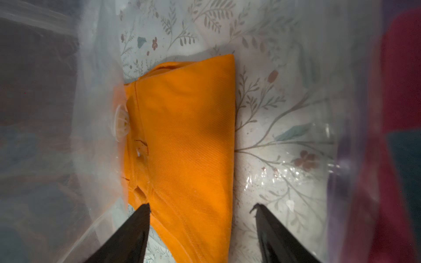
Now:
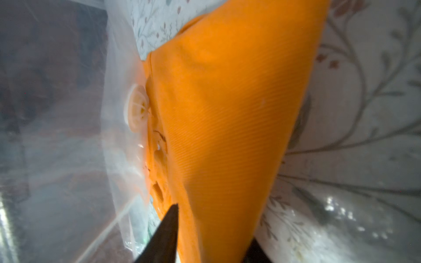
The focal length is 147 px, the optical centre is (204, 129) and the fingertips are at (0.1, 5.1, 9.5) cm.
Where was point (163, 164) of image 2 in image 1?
[145, 165]
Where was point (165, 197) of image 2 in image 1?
[148, 193]
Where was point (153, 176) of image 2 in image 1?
[133, 182]
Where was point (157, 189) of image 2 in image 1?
[139, 191]
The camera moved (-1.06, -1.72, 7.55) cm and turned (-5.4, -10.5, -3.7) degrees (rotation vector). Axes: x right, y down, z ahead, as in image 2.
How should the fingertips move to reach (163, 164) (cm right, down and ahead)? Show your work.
Same point in image 1: (145, 165)
Lens distortion: small, but non-square pixels can throw off triangulation
Estimated depth ≈ 19.6 cm
Right of the camera ≈ -5.4 cm
Down from the camera ≈ 4.5 cm
Offset = (right, down, depth) - fingertips = (-5.4, 4.5, 19.6) - (0.1, 5.1, 9.5) = (-5.5, -0.6, 10.1) cm
Between the fingers? no
